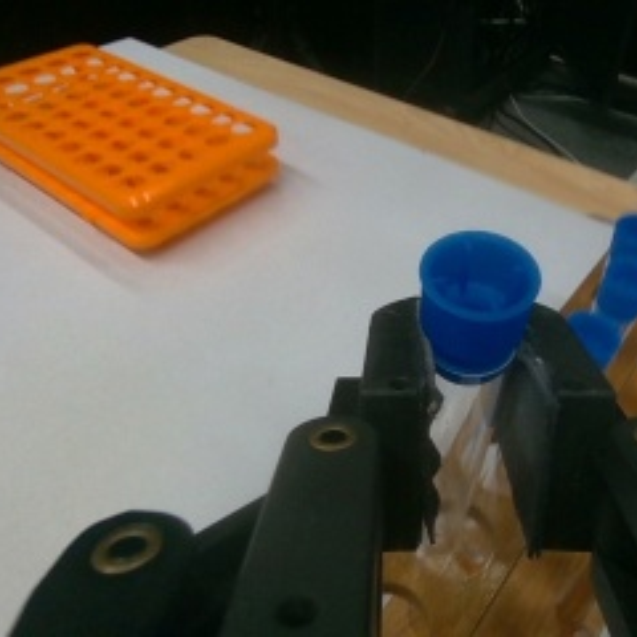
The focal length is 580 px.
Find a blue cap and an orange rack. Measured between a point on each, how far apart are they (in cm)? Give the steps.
Blue cap: pixel (479, 269), depth ≈ 8.5 cm
Orange rack: pixel (147, 152), depth ≈ 37.3 cm
Offset in the image plane ≈ 20.5 cm
Depth offset = 37.3 - 8.5 = 28.8 cm
Distance = sqrt(offset in the image plane^2 + depth offset^2) = sqrt(20.5^2 + 28.8^2) = 35.4 cm
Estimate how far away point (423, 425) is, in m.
0.08
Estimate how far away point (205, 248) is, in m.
0.38
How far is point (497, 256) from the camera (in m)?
0.08
